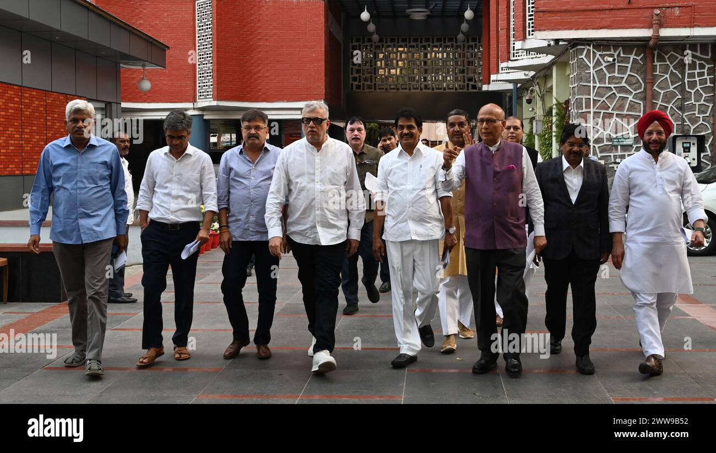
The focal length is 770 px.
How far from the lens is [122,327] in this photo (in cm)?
745

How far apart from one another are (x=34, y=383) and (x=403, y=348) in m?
2.70

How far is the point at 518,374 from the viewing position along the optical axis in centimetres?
560

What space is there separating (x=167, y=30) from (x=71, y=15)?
1309cm

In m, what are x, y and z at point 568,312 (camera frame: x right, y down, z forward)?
(2.25, 0.92, 8.27)

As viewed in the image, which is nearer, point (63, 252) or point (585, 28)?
point (63, 252)

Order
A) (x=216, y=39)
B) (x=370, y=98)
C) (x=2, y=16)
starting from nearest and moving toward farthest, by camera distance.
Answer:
(x=2, y=16), (x=216, y=39), (x=370, y=98)

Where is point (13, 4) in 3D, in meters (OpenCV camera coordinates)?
(-6.19, -3.99, 13.91)

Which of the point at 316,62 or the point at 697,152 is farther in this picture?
the point at 316,62

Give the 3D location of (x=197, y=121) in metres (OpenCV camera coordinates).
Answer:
(-6.11, -3.99, 29.42)

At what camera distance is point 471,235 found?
18.8 ft

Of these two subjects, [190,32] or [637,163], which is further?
[190,32]

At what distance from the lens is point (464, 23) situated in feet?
106

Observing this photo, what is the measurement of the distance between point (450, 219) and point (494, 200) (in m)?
0.49

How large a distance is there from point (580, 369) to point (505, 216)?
126 cm

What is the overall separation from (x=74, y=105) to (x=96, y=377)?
2020mm

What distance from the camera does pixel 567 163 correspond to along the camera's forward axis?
19.5 feet

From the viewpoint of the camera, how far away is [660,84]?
16.5 m

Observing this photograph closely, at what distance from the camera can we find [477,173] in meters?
5.71

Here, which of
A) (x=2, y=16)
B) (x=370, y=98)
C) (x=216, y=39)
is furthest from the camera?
(x=370, y=98)

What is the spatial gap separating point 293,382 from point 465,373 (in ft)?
4.15

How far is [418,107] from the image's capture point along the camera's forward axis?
112 feet

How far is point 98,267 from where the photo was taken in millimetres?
5750
